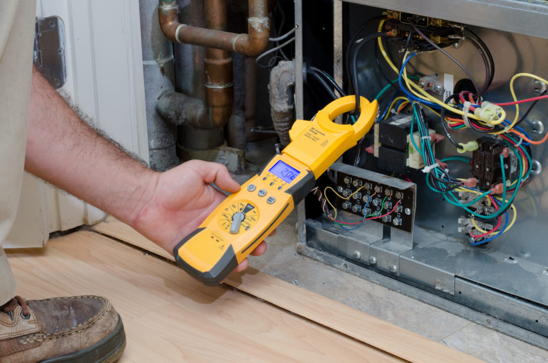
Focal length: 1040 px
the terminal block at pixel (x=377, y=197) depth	1.69 m
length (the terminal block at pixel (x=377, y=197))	0.15 m
